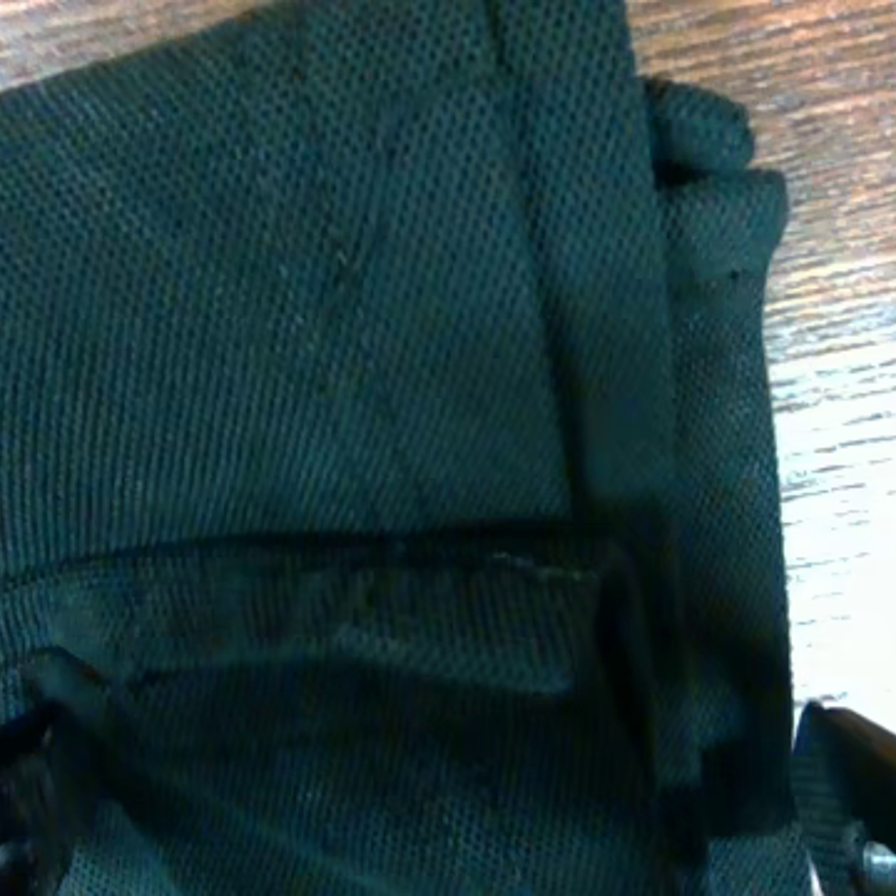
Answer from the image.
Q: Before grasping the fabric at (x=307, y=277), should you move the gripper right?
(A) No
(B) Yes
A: A
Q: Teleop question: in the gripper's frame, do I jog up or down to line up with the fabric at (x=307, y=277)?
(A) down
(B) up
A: B
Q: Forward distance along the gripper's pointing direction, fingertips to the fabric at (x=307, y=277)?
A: 0.3 in
